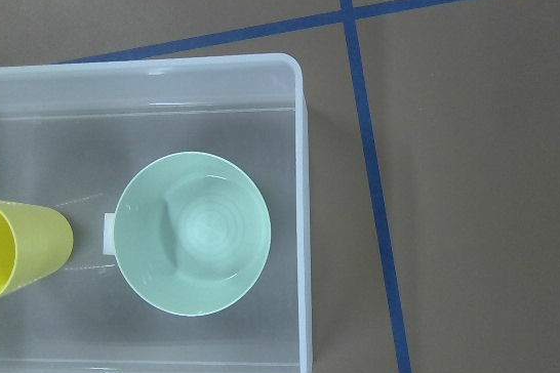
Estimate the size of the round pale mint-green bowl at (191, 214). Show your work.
Real size ≈ 12.1 cm
Opposite edges: (192, 152), (192, 316)
Size in pixels = 316 - 152 = 164 px
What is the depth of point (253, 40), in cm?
40.0
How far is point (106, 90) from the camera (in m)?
0.36
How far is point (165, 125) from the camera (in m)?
0.40
